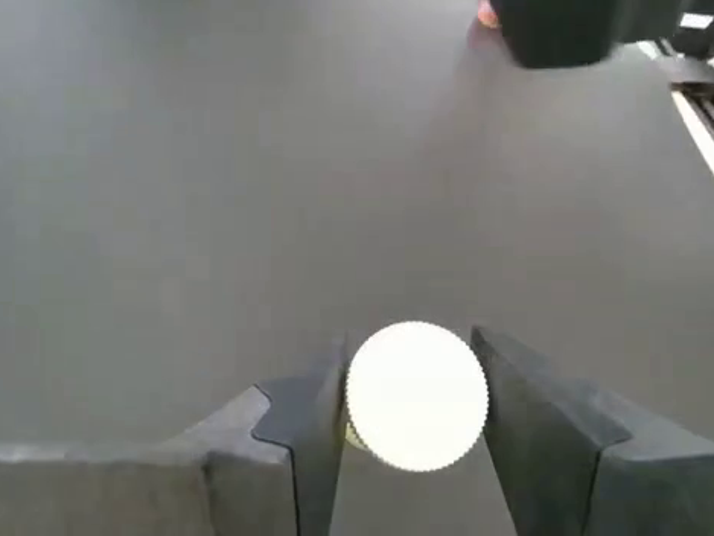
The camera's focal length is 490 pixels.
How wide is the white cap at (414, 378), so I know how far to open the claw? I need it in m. ~0.025 metres
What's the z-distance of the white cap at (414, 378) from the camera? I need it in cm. ~9.0 centimetres
